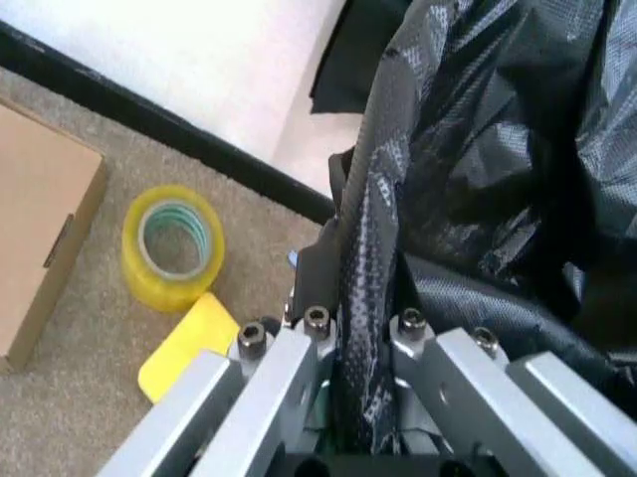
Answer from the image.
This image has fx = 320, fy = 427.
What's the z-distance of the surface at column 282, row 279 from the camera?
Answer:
525 millimeters
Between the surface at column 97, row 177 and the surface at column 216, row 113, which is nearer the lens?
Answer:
the surface at column 97, row 177
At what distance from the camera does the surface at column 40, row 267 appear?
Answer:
318 millimeters
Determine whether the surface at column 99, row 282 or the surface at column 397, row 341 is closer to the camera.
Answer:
the surface at column 397, row 341
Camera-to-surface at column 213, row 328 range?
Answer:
414 millimeters
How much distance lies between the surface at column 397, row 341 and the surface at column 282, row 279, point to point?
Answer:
443 millimeters
